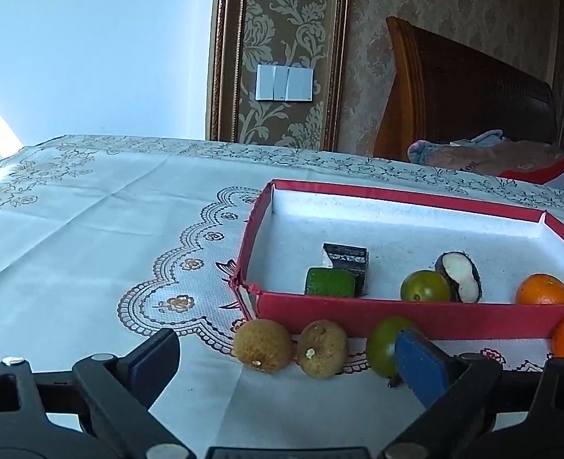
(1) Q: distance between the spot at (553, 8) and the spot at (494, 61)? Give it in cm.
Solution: 120.7 cm
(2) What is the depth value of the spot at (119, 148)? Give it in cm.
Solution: 62.6 cm
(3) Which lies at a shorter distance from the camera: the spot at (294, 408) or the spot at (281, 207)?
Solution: the spot at (294, 408)
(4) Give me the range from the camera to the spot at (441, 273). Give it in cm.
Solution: 26.3 cm
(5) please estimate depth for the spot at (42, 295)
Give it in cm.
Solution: 24.5 cm
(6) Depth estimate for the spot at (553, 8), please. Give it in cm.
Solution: 204.3 cm
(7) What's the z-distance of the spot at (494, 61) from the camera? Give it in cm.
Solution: 163.2 cm
